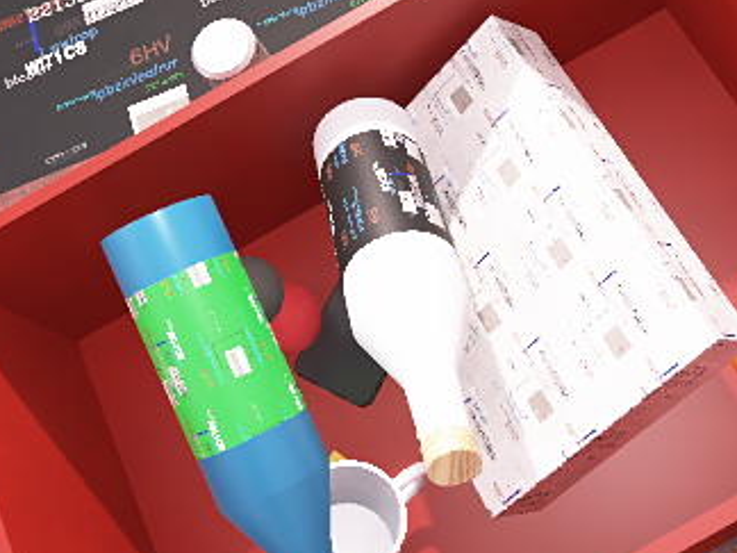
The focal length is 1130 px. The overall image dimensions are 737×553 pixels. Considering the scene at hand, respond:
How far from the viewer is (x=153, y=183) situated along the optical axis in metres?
0.818

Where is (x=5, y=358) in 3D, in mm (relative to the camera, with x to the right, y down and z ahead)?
(-263, 59, 840)

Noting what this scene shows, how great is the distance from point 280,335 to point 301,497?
0.201 metres

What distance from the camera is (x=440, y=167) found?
825 millimetres

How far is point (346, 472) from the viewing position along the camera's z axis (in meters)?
0.797

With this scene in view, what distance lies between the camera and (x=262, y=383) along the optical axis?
2.318 ft

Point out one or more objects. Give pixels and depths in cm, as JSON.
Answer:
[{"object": "box", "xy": [558, 271], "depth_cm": 75.0}, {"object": "bottle", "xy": [237, 403], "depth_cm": 69.9}]

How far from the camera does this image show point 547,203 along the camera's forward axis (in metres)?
0.759

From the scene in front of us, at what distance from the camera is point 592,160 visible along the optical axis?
0.737 metres

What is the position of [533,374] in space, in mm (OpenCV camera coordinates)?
(110, 65, 759)

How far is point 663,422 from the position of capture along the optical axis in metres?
0.845

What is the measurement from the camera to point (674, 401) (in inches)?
29.14
